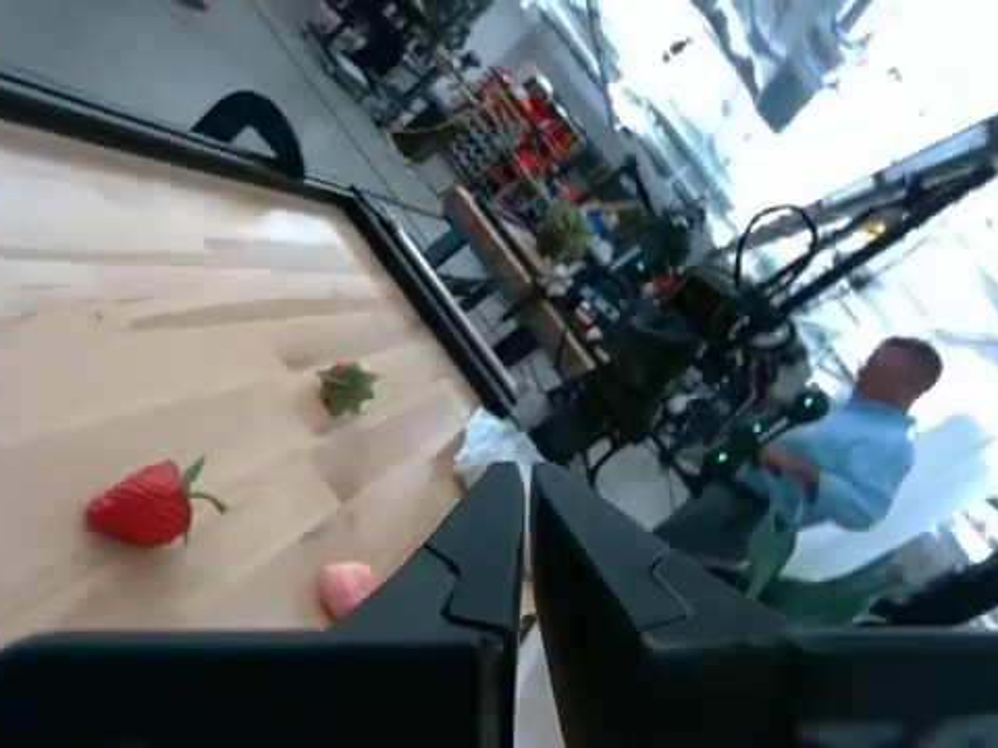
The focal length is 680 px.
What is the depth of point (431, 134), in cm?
488.7
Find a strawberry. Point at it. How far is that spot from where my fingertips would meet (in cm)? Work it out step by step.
Where the fingertips would meet: pixel (537, 498), depth ≈ 11.0 cm
Strawberry: pixel (140, 512), depth ≈ 25.9 cm
Forward = object depth - fingertip depth = 25.9 - 11.0 = 14.9 cm
Right of the fingertips ≈ -13.9 cm
Down from the fingertips ≈ 3.2 cm
Total distance = sqrt(forward^2 + right^2 + down^2) = sqrt(14.9^2 + (-13.9)^2 + 3.2^2) = 20.6 cm
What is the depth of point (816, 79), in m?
3.936
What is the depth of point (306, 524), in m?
0.367
